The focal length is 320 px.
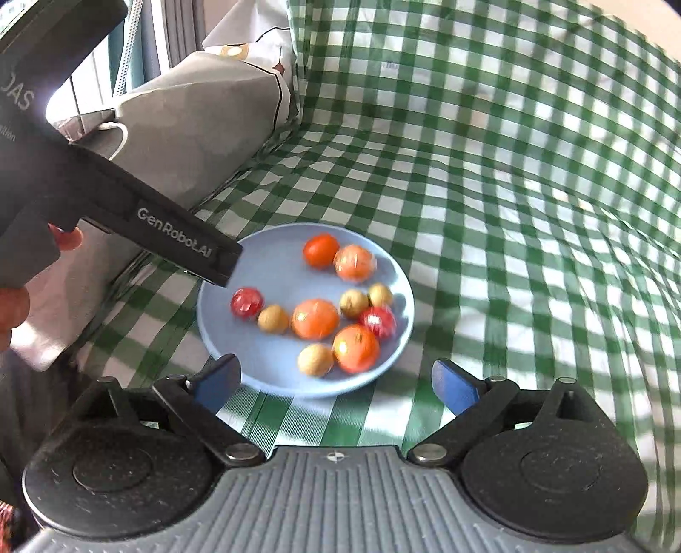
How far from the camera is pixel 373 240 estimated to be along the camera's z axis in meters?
0.371

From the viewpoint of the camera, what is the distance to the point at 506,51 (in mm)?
391

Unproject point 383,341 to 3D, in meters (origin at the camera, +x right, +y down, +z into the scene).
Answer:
(0.038, 0.047, 0.259)

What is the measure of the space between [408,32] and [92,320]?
25.34 inches

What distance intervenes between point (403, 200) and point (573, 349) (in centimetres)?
29.4

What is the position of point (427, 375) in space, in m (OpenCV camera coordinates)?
(0.076, 0.077, 0.256)

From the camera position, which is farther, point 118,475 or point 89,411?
point 89,411

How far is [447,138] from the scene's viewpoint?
524 mm

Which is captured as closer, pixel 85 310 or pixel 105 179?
pixel 105 179

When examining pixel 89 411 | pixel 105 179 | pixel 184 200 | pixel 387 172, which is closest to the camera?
pixel 89 411

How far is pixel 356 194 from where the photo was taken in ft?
1.410

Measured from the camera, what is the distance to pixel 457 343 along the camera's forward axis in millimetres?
280

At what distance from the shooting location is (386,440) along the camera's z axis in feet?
0.714

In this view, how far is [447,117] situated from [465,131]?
0.142 ft

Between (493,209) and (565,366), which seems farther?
(493,209)

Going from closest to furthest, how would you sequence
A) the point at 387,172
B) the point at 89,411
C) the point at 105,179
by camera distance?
the point at 89,411 < the point at 105,179 < the point at 387,172

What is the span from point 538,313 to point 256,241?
31.9 centimetres

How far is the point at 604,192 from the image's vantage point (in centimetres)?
44.4

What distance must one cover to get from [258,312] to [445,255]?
0.731ft

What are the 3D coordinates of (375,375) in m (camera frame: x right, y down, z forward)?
(0.028, 0.068, 0.231)

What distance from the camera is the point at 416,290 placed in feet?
1.062

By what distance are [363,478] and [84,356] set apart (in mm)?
309

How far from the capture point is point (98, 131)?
226 millimetres
